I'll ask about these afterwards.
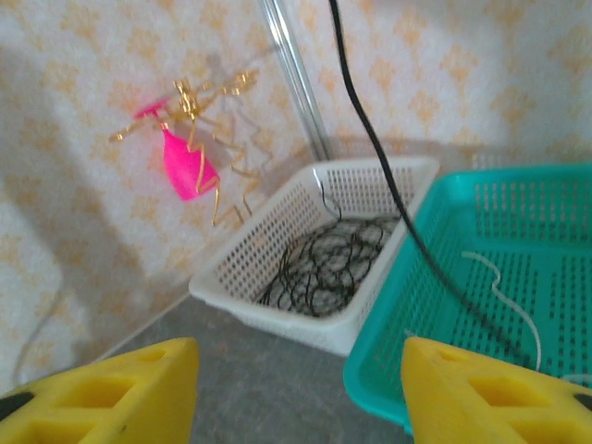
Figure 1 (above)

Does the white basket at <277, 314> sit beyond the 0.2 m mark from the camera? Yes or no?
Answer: yes
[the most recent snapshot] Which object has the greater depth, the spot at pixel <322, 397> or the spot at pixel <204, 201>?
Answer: the spot at pixel <204, 201>
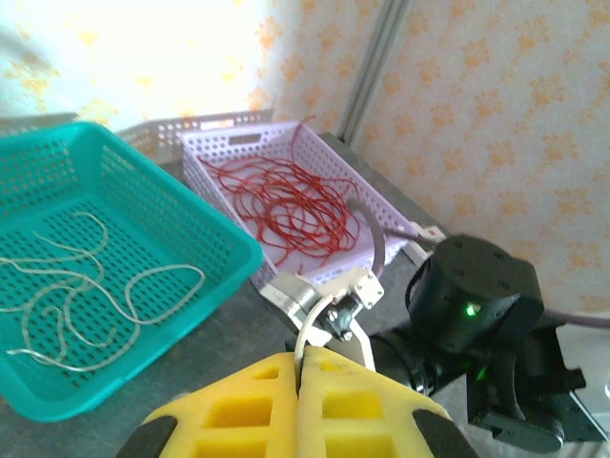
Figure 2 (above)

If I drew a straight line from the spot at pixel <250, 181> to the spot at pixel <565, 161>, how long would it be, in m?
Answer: 0.533 m
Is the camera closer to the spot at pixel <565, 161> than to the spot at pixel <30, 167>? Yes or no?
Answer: no
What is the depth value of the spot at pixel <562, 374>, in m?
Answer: 0.244 m
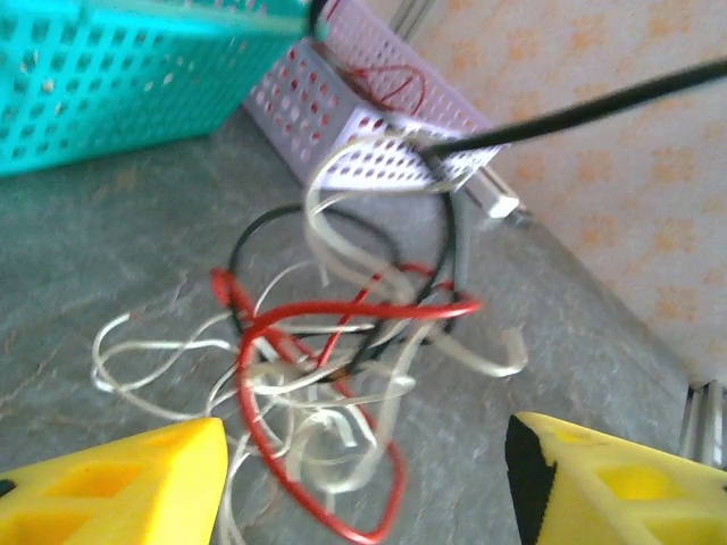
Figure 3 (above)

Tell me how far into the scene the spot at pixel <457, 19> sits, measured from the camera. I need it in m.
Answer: 0.741 m
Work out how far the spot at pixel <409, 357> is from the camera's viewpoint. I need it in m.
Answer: 0.264 m
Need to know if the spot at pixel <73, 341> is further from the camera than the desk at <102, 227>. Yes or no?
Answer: no
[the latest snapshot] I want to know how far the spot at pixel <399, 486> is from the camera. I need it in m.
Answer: 0.208 m
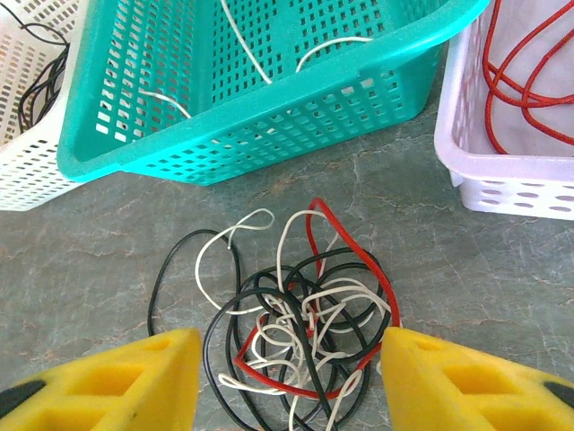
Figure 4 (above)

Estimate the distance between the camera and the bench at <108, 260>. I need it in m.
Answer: 0.332 m
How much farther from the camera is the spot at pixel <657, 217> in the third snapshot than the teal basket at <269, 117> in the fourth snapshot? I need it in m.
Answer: 0.444 m
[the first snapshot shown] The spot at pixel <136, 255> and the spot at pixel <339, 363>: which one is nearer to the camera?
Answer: the spot at pixel <339, 363>
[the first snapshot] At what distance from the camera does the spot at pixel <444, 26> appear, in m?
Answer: 0.492 m
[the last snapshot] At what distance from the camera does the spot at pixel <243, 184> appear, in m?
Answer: 0.289 m
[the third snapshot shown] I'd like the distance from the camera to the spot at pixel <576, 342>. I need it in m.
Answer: 0.430 m
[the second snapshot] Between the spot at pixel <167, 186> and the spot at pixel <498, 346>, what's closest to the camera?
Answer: the spot at pixel <498, 346>
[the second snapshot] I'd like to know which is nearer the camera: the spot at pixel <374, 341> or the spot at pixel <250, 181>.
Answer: the spot at pixel <374, 341>
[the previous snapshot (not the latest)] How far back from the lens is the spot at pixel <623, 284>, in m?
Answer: 0.645 m
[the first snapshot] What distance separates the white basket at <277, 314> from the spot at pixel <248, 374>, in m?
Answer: 0.136 m
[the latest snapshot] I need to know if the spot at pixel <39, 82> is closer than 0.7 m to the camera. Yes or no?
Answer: yes
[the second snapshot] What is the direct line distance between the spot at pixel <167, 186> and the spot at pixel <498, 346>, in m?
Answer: 0.405 m
